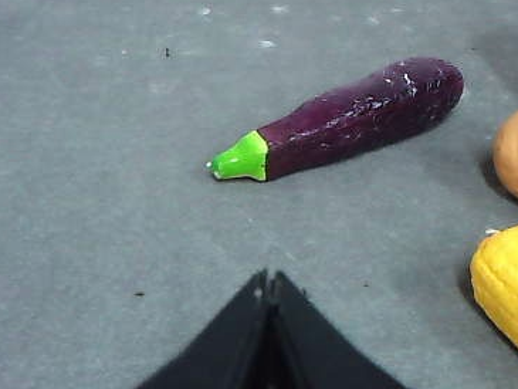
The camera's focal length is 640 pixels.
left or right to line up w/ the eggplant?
right
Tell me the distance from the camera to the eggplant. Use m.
0.357
